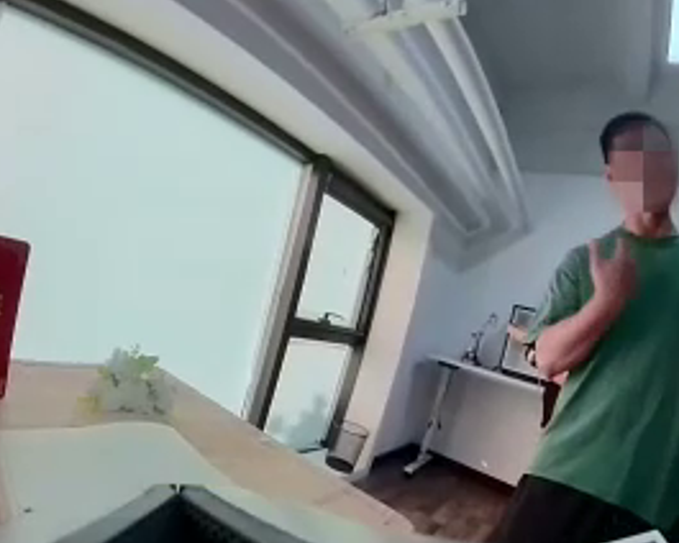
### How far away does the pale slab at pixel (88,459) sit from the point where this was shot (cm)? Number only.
31.0

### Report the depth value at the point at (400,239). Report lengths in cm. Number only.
279.2

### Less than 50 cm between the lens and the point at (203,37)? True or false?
False.

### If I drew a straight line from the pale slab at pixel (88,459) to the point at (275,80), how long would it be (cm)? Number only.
138.8

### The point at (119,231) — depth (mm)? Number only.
1203

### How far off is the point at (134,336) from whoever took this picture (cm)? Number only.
130.8

